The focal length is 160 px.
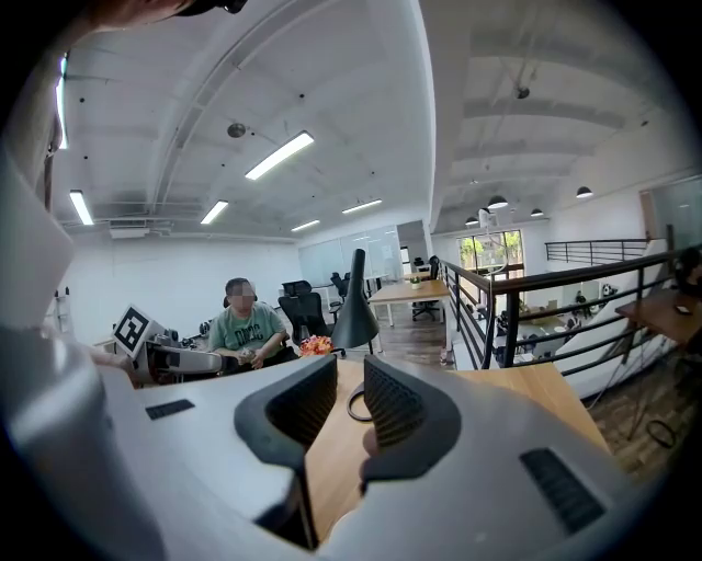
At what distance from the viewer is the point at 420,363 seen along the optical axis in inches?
66.37

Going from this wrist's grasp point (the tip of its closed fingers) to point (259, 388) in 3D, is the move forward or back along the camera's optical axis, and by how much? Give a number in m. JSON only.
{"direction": "back", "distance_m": 0.056}

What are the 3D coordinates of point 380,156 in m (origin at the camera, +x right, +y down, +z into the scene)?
(0.646, -2.850, 3.355)

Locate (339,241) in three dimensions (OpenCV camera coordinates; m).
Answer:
(-0.455, -1.239, 5.662)

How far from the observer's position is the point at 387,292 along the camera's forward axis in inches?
95.22

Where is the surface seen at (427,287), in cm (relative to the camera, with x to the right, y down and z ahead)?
(104.5, 14.8, 219.5)

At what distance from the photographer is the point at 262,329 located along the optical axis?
1200 millimetres

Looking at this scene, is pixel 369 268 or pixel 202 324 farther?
pixel 369 268

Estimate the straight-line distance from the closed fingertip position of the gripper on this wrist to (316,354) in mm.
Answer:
594

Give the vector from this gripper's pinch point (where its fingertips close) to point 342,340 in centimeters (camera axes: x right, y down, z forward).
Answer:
(-1.9, 11.5, 31.5)

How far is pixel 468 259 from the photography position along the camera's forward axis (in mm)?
5492

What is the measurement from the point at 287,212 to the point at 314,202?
1.081 meters

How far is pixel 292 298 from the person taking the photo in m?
1.719

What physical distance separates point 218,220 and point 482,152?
720.9cm

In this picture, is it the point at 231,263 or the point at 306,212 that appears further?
the point at 306,212

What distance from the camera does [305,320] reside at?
181.7 cm

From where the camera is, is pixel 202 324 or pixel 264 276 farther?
pixel 264 276

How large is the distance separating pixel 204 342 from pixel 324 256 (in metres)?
4.438

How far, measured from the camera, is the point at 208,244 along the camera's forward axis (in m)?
3.982

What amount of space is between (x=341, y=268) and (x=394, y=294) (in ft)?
11.891

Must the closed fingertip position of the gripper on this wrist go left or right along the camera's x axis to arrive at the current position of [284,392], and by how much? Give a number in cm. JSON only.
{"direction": "left", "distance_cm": 1.9}

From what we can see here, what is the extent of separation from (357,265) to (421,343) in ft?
6.778

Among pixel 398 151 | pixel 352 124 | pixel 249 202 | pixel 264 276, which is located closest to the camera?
pixel 352 124

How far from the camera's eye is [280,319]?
1.335 metres

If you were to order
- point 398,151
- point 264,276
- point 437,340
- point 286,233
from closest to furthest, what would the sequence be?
1. point 437,340
2. point 398,151
3. point 264,276
4. point 286,233

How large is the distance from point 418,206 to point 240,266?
597.9cm

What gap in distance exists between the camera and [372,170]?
395.3cm
